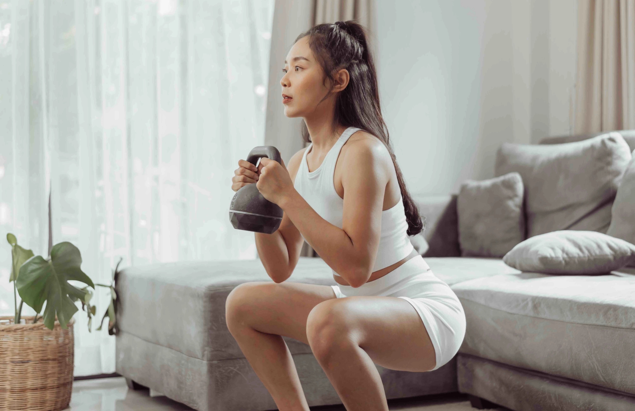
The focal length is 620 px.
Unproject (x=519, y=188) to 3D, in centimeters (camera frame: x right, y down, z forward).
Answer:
(90, -7, 277)

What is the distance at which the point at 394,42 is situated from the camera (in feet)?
10.9

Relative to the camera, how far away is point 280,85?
106 inches

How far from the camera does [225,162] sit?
290 centimetres

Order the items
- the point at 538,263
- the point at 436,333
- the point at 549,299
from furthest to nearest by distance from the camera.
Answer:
the point at 538,263 > the point at 549,299 > the point at 436,333

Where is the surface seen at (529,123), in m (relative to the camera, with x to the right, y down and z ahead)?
(1.21, -0.47, 3.56)

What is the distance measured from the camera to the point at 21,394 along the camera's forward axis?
1.96m

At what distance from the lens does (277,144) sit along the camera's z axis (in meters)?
2.94

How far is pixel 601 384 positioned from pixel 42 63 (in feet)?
7.50

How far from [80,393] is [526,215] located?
1.99 m

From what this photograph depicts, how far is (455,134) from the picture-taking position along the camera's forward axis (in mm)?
3500

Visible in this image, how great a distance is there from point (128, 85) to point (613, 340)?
213 centimetres

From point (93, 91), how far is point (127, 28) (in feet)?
1.06

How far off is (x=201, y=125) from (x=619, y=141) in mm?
1793

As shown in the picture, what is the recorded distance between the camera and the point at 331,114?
4.54 feet

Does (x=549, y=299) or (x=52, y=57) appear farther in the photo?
(x=52, y=57)

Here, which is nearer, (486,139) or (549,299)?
(549,299)

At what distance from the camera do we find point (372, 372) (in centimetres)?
114

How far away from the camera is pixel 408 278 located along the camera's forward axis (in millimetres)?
1342

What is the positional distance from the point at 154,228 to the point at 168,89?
632mm

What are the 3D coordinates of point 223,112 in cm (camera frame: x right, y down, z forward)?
(-44, -44, 292)

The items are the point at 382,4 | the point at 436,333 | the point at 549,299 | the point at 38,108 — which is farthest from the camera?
the point at 382,4

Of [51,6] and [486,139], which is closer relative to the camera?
[51,6]
